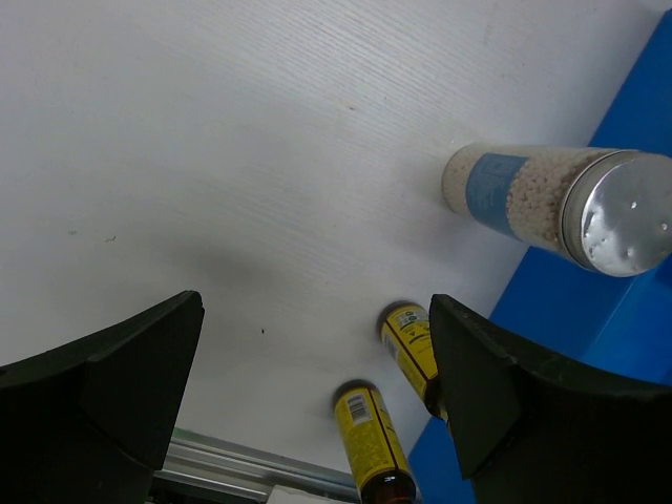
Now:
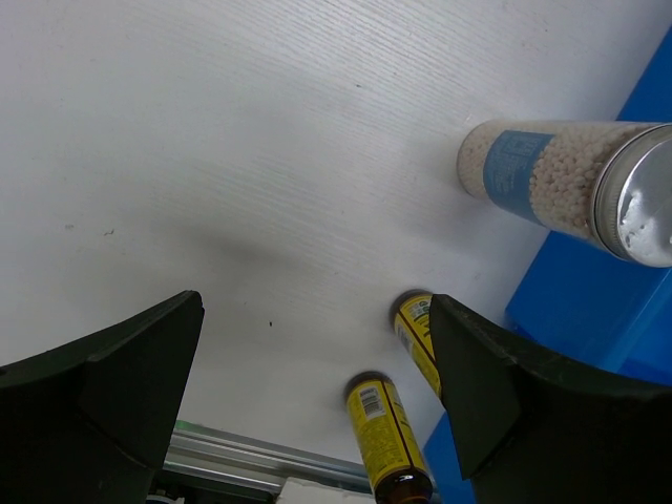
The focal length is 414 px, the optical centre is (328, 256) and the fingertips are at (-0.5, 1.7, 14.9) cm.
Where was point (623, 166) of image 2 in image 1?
[586, 185]
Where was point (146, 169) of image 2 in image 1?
[149, 179]
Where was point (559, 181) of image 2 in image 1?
[532, 198]
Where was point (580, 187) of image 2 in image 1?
[549, 204]
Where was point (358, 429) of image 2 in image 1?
[345, 434]
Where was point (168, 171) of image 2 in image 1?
[170, 182]
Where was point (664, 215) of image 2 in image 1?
[622, 230]
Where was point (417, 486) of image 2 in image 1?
[401, 488]
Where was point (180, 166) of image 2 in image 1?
[181, 178]
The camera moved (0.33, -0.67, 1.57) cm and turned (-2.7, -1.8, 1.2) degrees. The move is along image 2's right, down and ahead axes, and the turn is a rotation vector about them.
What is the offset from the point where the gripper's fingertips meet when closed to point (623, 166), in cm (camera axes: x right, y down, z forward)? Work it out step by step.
Same point in image 1: (586, 185)
Lens distortion: small
With the camera's turn undone = (586, 185) rotated by (2.7, 1.8, -1.2) degrees = (605, 157)
Disparity in x = 605 − 623 = -18 px
Pixels from centre = 605 − 328 = 277 px
Depth = (focal length × move right − pixels from centre × move ahead) / disparity = (414 × 0.33 − 277 × 1.57) / (-18) = (136.62 − 434.89) / (-18) = -298.27 / (-18) = 16.6 cm
Right of the camera ≈ 12.0 cm
Down from the camera ≈ -3.7 cm
From the fingertips = (right, down, depth) − fingertips = (12.0, -3.7, 16.6) − (-0.5, 1.7, 14.9) = (12.5, -5.4, 1.7) cm
Between the fingers? no
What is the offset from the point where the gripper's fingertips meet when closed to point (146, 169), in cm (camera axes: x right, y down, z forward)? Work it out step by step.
Same point in image 1: (149, 179)
Lens distortion: small
With the camera's turn undone = (149, 179) rotated by (2.7, 1.8, -1.2) degrees = (161, 163)
Disparity in x = 161 − 146 = 15 px
Pixels from centre = 161 − 328 = -167 px
Depth = (focal length × move right − pixels from centre × move ahead) / disparity = (414 × 0.33 − (-167) × 1.57) / 15 = (136.62 − (-262.19)) / 15 = 398.81 / 15 = 26.6 cm
Right of the camera = (x − centre x) × depth / focal length = (146 − 328) × 26.6 / 414 = -11.7 cm
Down from the camera = (y − centre y) × depth / focal length = (169 − 256) × 26.6 / 414 = -5.6 cm
From the fingertips = (right, down, depth) − fingertips = (-11.7, -5.6, 26.6) − (-0.5, 1.7, 14.9) = (-11.2, -7.3, 11.7) cm
Between the fingers? no
